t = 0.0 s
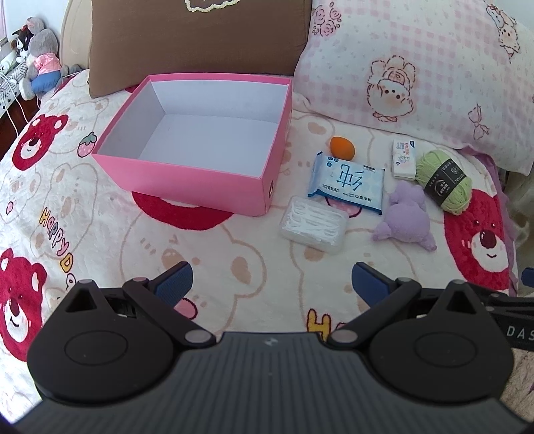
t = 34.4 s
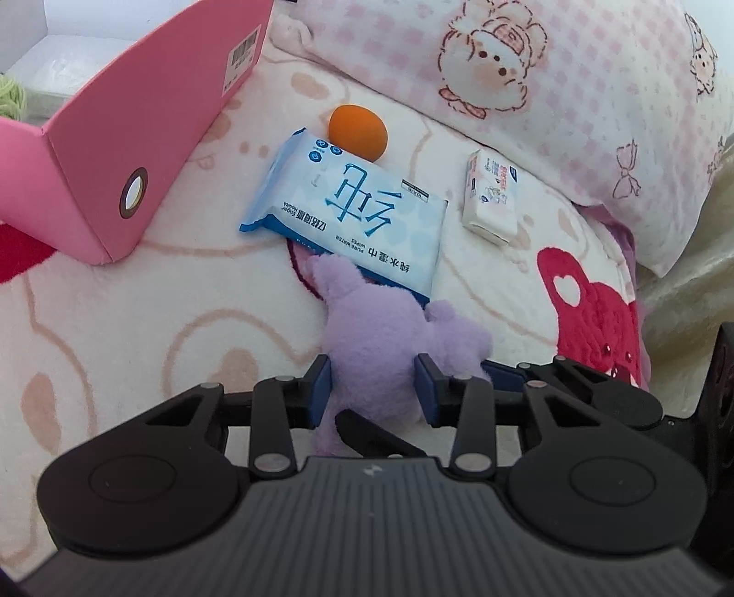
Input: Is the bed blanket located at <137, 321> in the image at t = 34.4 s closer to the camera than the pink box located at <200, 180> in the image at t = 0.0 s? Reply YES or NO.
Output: YES
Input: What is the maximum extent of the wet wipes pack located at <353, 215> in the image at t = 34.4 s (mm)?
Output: 120 mm
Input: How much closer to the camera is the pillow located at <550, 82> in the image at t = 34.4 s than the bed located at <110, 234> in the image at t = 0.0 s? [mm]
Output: 97 mm
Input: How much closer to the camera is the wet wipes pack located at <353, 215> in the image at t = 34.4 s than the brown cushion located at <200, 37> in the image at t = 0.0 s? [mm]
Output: 250 mm
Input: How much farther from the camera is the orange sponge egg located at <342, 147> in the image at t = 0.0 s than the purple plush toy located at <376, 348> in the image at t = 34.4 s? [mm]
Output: 252 mm
